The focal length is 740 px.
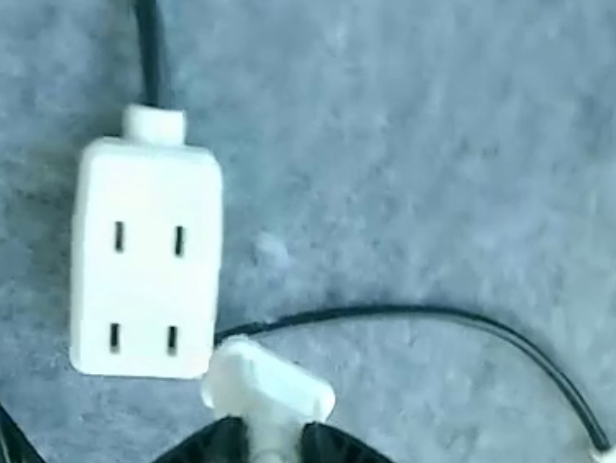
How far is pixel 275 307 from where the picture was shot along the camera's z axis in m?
0.19

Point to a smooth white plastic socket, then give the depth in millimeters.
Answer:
[147, 256], 155 millimeters

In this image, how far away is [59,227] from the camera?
17.2cm

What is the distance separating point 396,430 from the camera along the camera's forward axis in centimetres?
20.2

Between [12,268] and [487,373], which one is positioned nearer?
[12,268]

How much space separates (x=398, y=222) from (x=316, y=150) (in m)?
0.03

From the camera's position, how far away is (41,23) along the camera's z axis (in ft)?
0.53

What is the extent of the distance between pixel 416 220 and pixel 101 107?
8.0 centimetres

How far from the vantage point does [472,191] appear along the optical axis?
7.55 inches

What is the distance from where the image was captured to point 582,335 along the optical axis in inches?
8.23

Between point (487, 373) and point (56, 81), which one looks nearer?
point (56, 81)

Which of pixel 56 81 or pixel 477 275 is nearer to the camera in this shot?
pixel 56 81

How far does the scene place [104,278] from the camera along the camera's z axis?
15.4 centimetres

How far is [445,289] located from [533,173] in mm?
38

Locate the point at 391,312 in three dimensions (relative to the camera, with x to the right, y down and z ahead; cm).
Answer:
(2.2, 2.1, 19.3)

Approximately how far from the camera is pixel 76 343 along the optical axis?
156 millimetres

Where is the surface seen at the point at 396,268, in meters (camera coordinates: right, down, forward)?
(0.023, 0.010, 0.192)

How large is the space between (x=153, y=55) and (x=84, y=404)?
8.5 cm
